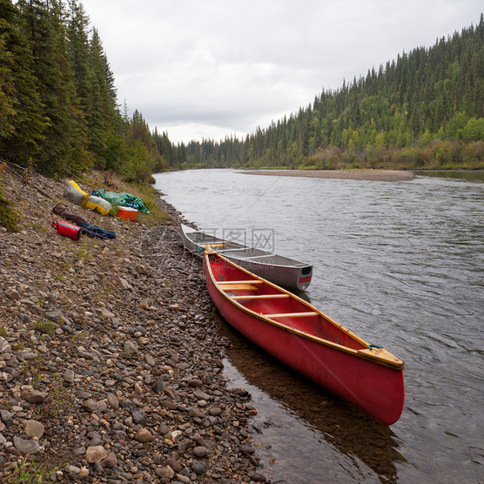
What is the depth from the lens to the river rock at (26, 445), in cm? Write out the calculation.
Edges: (12, 441), (39, 447)
Physical span across the view ≈ 29.1 cm
Apparent span = √((39 − 12)² + (447 − 441)²) = 28 px
Focal length ≈ 380 px
Distance from the camera = focal length × physical span ÷ apparent span = 380 × 29.1 ÷ 28 = 394.9 cm
